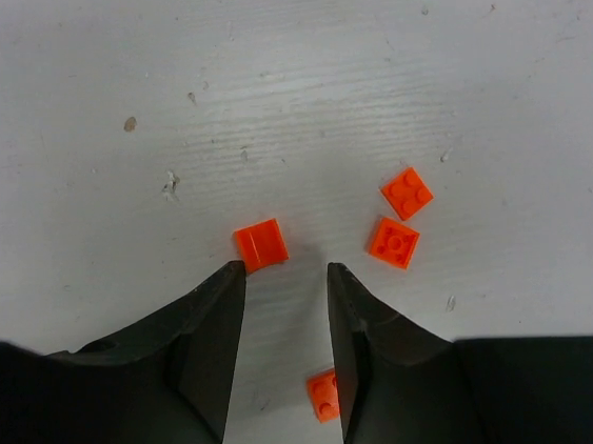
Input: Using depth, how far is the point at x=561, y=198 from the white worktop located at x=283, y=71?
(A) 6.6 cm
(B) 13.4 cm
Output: B
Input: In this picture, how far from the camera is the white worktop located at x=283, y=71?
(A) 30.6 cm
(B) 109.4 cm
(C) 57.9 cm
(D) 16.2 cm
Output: D
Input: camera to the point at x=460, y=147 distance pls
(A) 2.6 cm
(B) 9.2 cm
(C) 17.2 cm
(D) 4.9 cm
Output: C
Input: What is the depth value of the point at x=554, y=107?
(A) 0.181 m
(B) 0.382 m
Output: A
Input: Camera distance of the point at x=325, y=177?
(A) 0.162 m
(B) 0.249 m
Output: A
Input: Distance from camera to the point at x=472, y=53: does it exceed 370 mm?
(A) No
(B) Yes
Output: A
